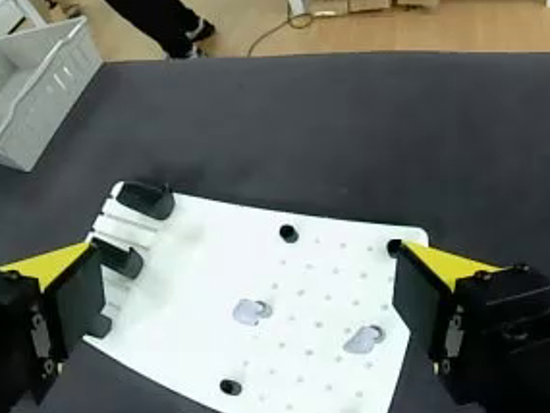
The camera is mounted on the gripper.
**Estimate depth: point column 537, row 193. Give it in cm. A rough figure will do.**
26

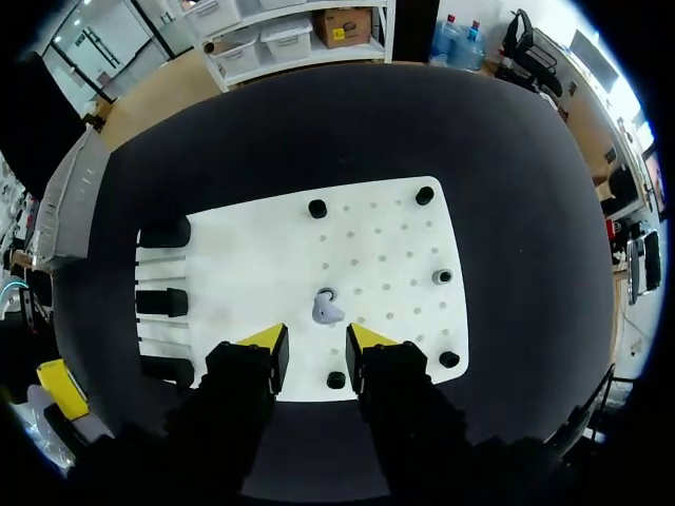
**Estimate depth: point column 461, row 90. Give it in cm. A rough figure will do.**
19

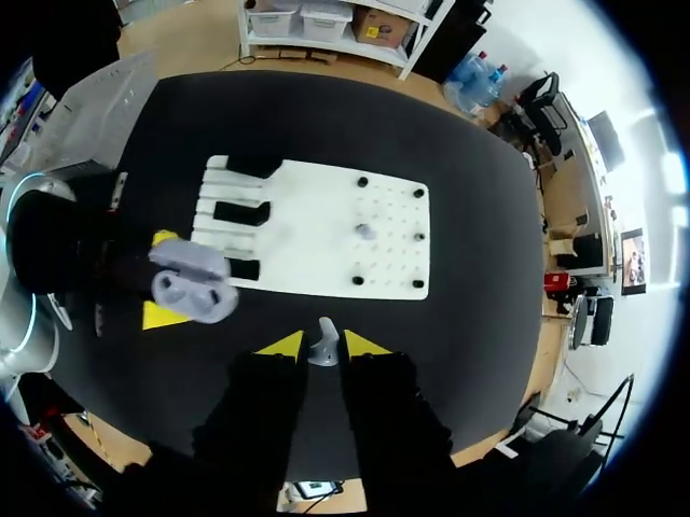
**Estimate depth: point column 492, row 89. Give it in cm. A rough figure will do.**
101

